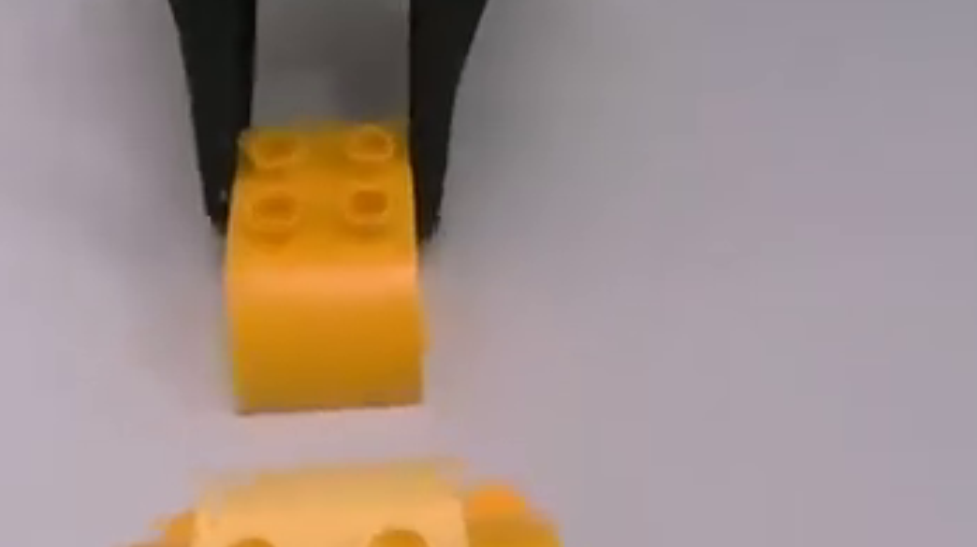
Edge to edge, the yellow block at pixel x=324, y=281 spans 3 cm.
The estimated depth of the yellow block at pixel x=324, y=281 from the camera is 18 cm.
